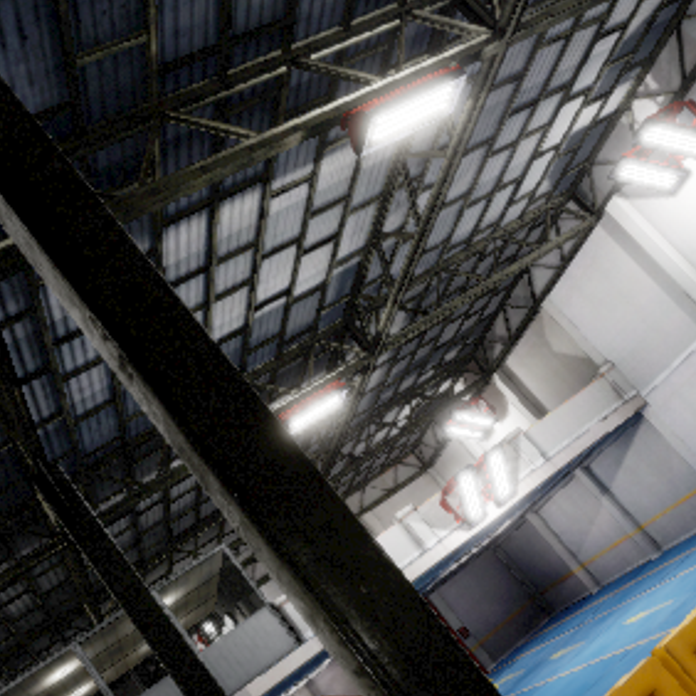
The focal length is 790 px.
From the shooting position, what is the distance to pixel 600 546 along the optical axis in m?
27.0

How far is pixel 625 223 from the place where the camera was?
20541 mm

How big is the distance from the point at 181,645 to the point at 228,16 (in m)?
7.76

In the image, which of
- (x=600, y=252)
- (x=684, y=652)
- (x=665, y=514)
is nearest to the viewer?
(x=684, y=652)

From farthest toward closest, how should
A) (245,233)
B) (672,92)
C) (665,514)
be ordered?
(665,514) > (672,92) > (245,233)

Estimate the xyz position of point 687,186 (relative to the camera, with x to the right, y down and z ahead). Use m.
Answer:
(7.59, -3.33, 19.14)

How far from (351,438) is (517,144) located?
11.8 m

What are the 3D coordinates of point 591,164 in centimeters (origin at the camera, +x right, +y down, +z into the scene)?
(592, -418, 2095)

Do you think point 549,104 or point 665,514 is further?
point 665,514

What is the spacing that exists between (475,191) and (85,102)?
10.4m

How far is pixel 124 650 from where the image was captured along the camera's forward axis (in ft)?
62.7

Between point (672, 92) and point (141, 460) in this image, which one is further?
point (672, 92)

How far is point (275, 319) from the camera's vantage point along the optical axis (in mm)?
15932

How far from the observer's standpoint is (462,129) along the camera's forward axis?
12.9 meters

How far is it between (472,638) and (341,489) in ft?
25.9

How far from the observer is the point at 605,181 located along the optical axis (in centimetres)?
2090

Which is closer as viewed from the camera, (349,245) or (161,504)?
(349,245)

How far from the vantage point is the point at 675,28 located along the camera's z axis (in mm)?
18102

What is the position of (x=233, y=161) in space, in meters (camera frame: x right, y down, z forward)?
(-1.30, -1.95, 9.46)

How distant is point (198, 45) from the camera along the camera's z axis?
9639 millimetres

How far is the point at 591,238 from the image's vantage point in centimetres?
2188

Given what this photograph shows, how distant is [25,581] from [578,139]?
16135 millimetres

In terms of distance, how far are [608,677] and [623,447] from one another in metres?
11.7
